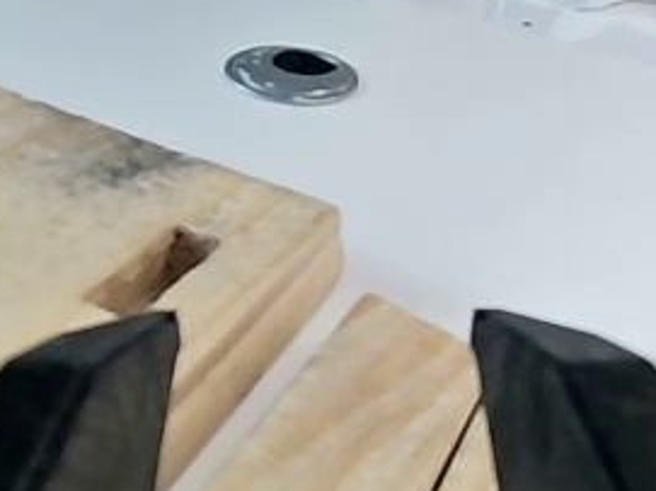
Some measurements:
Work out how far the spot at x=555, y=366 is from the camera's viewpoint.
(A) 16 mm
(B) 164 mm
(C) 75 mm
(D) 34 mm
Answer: C
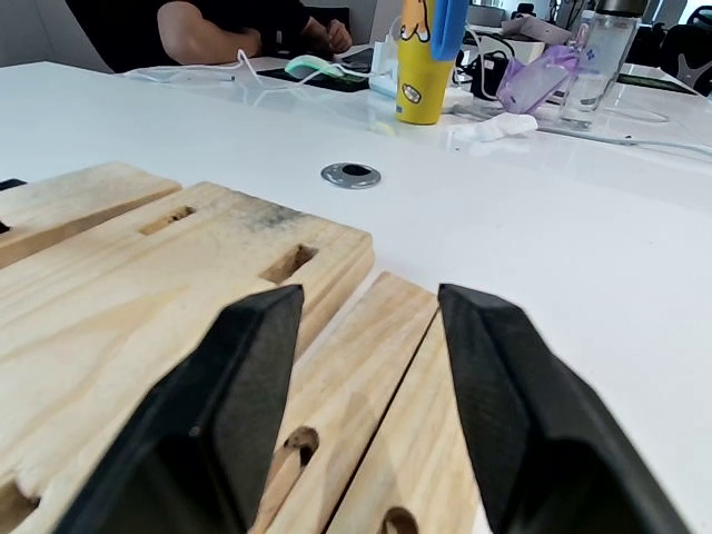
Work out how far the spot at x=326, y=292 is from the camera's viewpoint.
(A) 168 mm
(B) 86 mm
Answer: A
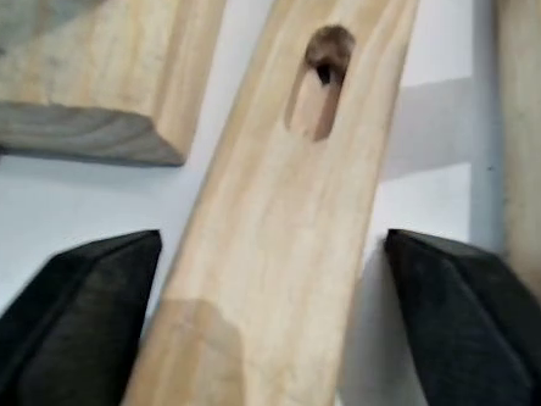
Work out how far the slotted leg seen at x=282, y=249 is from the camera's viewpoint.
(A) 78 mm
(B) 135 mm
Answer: A
